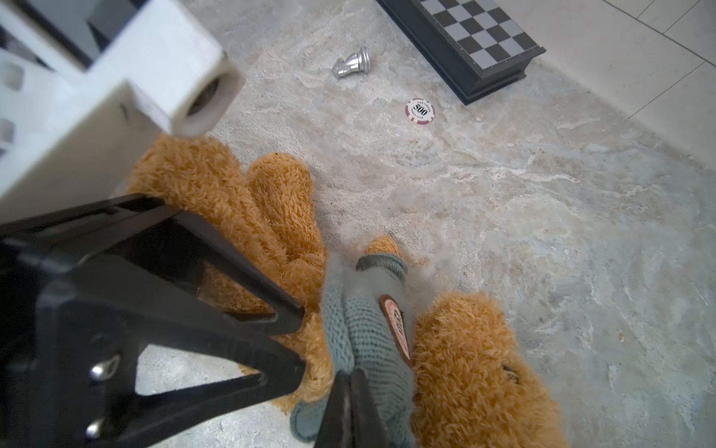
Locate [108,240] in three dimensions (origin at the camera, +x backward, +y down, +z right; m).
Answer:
(-0.081, 0.000, -0.076)

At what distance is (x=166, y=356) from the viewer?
224 millimetres

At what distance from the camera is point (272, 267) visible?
0.162 metres

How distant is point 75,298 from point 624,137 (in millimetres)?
580

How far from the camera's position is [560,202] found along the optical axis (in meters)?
0.317

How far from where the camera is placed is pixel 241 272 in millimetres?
125

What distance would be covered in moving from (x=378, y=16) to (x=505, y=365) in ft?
1.568

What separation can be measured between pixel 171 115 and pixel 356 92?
1.052ft

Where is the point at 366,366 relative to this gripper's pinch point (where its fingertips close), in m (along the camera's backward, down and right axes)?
(-0.007, -0.003, 0.010)

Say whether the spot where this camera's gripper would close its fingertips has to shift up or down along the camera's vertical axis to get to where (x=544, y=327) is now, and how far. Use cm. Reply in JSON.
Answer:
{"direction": "down", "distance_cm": 3.5}

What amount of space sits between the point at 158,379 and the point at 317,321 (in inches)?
7.08

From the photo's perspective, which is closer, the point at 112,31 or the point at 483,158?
the point at 112,31

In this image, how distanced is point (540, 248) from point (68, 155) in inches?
15.00

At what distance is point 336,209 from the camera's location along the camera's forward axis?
0.286 metres

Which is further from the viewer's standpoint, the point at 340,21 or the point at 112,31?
the point at 340,21

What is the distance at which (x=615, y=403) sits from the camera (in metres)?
0.247

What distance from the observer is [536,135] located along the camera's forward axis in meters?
0.350

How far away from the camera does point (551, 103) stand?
1.224ft

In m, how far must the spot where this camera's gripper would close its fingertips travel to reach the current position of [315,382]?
0.041

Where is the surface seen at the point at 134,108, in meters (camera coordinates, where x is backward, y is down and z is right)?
(-0.074, -0.037, -0.062)

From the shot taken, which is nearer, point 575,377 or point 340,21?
point 575,377

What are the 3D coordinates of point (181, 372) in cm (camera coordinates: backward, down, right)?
(-22.2, 10.7, -14.4)

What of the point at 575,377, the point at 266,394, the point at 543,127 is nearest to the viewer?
the point at 266,394

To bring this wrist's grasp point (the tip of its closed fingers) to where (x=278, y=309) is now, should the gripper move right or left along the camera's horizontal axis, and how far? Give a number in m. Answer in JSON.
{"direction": "left", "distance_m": 0.034}

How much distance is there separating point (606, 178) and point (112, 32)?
1.615 ft

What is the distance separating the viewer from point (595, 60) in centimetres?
38.9

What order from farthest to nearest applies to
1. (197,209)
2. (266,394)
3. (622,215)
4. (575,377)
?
1. (622,215)
2. (575,377)
3. (197,209)
4. (266,394)
